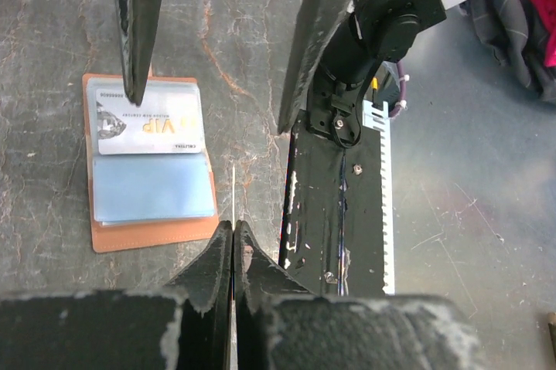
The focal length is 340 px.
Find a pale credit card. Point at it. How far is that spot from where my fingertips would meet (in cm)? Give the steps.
Where the fingertips would meet: pixel (233, 227), depth ≈ 14.9 cm
Pale credit card: pixel (154, 128), depth ≈ 28.6 cm
Ahead = object depth − fingertip depth = 28.6 − 14.9 = 13.7 cm
Right of the fingertips ≈ -7.0 cm
Down from the fingertips ≈ -6.7 cm
Straight-line distance = √(ahead² + right² + down²) = √(13.7² + (-7.0)² + (-6.7)²) = 16.8 cm
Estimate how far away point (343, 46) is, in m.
0.357
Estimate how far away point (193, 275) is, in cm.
8.6
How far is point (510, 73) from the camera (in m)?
0.562
